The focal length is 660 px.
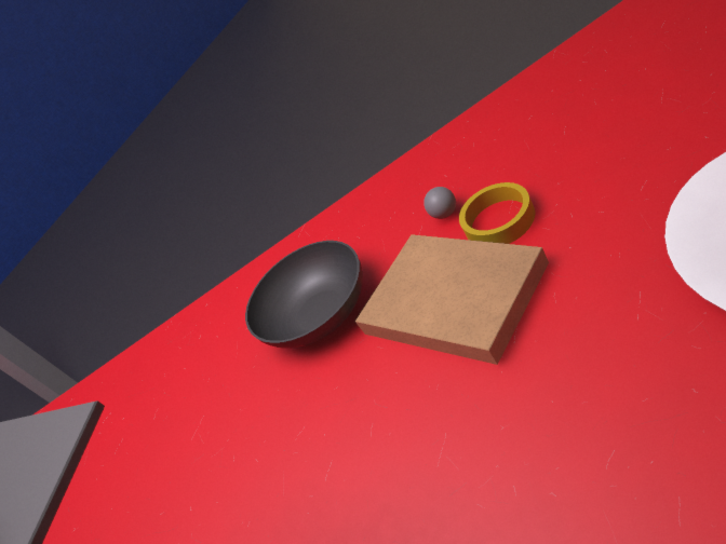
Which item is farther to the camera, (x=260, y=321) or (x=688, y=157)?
(x=260, y=321)

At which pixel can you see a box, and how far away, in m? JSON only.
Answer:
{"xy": [455, 296], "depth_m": 0.740}

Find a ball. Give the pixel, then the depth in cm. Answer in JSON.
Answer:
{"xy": [440, 202], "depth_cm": 85.6}

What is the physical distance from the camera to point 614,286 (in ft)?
2.224

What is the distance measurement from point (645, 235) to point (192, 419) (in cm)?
58.9

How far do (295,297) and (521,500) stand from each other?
44.1 cm

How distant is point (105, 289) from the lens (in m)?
2.773

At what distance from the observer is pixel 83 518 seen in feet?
2.731

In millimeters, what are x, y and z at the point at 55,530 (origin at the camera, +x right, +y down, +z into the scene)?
(-377, 318, 842)

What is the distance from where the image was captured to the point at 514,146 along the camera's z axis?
919 mm

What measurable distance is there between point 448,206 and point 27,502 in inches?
23.76

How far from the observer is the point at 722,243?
0.642 m

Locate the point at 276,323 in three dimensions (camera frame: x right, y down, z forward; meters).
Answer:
(-0.114, 0.068, 0.886)

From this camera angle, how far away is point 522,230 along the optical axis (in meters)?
0.790

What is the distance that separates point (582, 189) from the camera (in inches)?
31.35

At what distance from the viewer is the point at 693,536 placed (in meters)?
0.489

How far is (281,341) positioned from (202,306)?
0.269m

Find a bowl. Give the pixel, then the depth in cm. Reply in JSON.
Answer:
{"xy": [305, 295], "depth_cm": 91.1}

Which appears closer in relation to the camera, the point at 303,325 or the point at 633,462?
the point at 633,462
